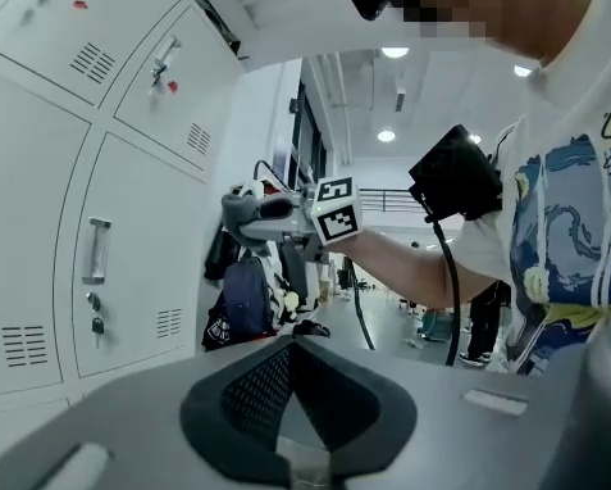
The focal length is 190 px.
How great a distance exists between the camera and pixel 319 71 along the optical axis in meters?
3.01

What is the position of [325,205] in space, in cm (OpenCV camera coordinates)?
(2.9, -5.5, 26.6)

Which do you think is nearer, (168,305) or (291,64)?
(168,305)

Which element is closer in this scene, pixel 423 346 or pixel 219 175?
pixel 219 175

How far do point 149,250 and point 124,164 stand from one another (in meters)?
0.17

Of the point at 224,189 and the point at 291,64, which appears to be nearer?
the point at 224,189

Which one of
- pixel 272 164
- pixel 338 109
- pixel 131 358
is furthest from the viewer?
pixel 338 109

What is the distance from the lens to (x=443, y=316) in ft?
7.00

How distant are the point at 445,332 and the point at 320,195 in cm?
289.6

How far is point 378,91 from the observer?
136.14 inches

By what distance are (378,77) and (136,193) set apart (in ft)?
15.46

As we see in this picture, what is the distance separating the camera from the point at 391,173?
552.0 cm

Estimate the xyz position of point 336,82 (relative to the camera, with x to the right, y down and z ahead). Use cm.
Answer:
(67.9, -334.9, 330.0)

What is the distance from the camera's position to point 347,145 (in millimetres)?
5302

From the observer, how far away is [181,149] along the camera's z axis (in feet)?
1.19

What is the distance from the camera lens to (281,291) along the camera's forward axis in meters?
1.07

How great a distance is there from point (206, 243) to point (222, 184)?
1.275 feet

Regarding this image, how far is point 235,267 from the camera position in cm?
92.4

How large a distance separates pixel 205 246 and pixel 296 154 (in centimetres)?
247.7

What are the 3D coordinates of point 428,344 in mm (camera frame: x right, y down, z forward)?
(1656, 1323, 2209)

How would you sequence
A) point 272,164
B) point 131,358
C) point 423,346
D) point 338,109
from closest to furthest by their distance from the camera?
point 131,358 < point 272,164 < point 423,346 < point 338,109

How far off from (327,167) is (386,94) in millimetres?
2474

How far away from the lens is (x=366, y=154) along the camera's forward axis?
18.995ft
